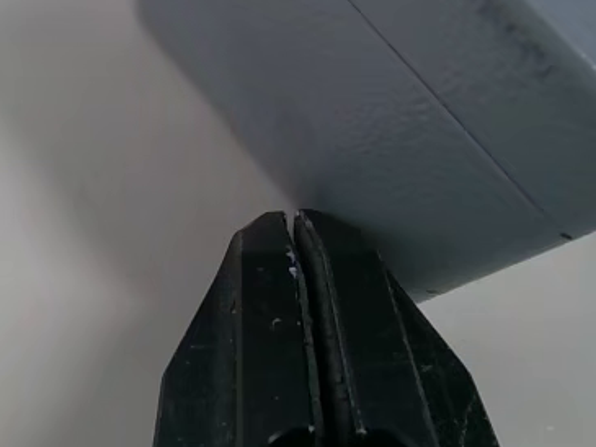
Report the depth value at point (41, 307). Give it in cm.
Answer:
8.9
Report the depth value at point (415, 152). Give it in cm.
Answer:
7.3
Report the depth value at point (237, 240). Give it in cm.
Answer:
8.2
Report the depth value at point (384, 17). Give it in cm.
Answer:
6.5
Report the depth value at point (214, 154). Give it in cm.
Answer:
10.6
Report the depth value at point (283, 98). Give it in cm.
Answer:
8.7
